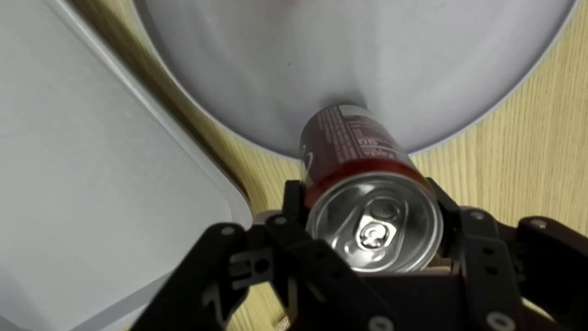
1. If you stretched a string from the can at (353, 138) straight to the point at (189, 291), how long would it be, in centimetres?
Roughly 10.2 centimetres.
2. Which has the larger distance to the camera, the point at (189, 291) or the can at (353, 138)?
The can at (353, 138).
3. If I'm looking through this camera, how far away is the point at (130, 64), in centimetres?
Roughly 22.7 centimetres.
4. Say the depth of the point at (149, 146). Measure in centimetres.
Roughly 25.0 centimetres.
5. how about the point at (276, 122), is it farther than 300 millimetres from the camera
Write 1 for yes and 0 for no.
0
